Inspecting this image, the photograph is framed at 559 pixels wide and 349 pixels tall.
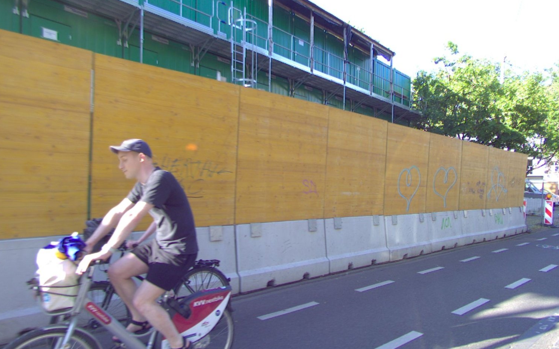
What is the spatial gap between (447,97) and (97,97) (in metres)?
21.1

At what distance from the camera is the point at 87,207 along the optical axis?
419 cm

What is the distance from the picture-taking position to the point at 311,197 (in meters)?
6.64

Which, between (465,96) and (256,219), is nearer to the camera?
(256,219)

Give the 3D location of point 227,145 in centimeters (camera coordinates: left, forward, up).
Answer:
(76, 542, 41)

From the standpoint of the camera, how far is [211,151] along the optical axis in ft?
17.2

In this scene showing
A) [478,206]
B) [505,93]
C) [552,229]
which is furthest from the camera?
[505,93]

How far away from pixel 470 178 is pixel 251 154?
8330 millimetres

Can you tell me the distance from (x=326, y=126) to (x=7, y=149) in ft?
15.7

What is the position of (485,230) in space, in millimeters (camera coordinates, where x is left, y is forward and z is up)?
(-6568, 11873, -1719)

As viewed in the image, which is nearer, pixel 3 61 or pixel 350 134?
pixel 3 61

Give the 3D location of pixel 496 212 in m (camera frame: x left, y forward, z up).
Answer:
(-7.35, 12.68, -1.24)

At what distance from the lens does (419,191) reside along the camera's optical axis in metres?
9.29

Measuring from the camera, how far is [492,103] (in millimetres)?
21361

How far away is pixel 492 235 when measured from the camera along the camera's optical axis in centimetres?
1202

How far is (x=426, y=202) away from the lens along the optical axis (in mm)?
9540

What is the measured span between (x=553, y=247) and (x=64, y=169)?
1181cm

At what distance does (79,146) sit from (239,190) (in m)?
2.26

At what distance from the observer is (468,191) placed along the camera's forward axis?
36.8 ft

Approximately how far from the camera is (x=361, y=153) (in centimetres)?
758

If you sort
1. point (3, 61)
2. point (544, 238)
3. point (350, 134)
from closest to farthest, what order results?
point (3, 61) < point (350, 134) < point (544, 238)

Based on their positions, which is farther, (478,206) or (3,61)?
(478,206)

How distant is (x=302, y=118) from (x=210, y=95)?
182 centimetres
